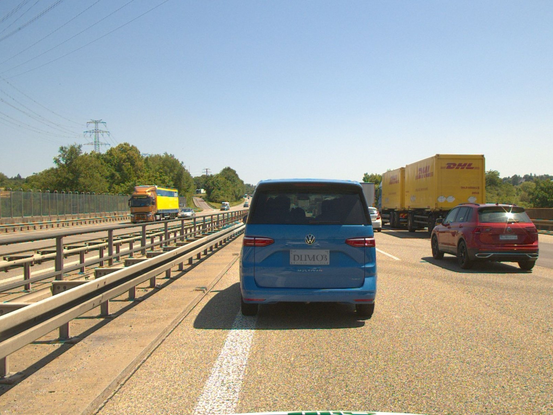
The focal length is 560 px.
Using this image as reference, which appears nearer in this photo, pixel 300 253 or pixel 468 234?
pixel 300 253

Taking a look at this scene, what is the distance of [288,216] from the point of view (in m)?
7.33

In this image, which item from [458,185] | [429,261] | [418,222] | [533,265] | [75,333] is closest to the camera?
[75,333]

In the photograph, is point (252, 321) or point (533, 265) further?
point (533, 265)

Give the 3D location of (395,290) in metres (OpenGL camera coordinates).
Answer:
(2.22, -1.48, -10.35)

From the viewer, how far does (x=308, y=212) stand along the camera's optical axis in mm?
7659

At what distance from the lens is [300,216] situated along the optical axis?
24.2ft

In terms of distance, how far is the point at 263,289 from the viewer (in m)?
7.15

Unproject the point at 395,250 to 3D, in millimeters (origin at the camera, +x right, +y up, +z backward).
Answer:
(4255, -1461, -19857)

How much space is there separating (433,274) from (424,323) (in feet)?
18.4

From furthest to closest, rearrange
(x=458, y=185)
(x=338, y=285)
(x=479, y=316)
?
1. (x=458, y=185)
2. (x=479, y=316)
3. (x=338, y=285)

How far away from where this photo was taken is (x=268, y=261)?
7204 millimetres

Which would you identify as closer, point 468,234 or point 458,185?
point 468,234

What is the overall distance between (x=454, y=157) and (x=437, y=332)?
891 inches

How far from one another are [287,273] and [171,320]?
5.26 ft

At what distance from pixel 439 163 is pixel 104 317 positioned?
2353 cm

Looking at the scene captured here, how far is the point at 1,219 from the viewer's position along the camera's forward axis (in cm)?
4826

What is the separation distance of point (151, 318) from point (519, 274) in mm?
9035

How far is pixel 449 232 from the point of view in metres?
15.4

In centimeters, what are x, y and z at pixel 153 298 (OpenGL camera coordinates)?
(-195, -137, -897)

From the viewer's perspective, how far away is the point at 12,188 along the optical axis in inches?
1989

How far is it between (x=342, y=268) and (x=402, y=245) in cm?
1583

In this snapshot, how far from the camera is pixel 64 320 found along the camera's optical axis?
5024 mm
